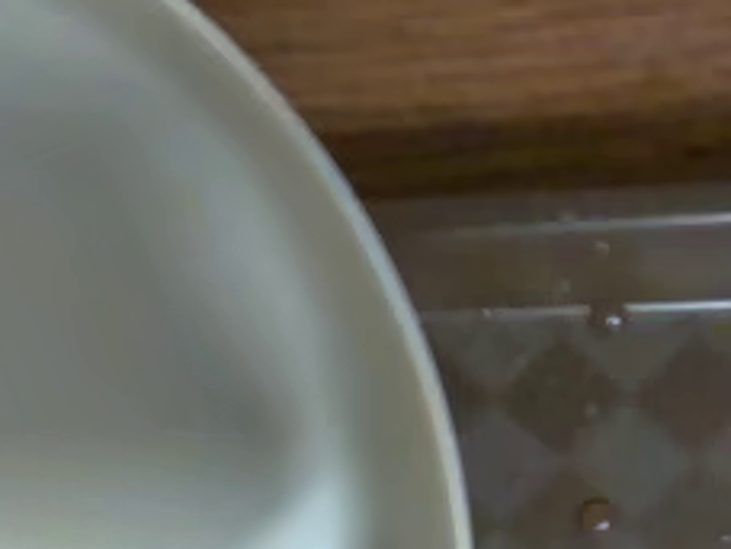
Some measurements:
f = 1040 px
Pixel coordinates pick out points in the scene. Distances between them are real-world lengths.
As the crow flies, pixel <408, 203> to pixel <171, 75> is 3.7 cm.
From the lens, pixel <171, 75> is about 13.4 cm away.
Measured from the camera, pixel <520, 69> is 15.7 cm away.
